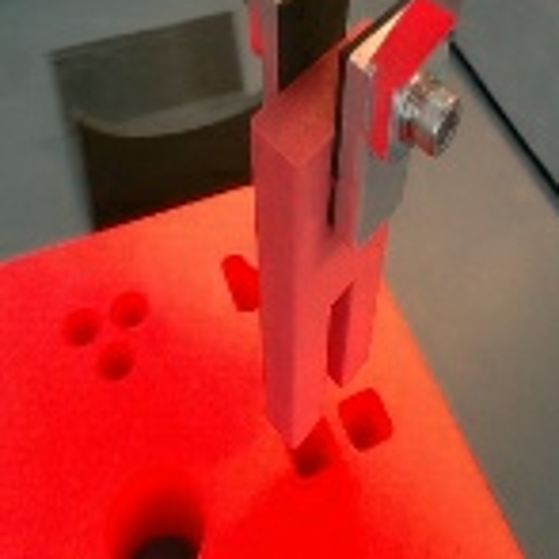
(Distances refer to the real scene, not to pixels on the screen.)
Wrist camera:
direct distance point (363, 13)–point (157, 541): 352 mm
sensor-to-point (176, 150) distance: 309 mm
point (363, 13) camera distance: 475 mm
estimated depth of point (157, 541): 246 mm
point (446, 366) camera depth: 314 mm
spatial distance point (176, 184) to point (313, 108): 208 mm
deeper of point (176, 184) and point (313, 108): point (176, 184)
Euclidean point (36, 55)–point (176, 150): 170 mm
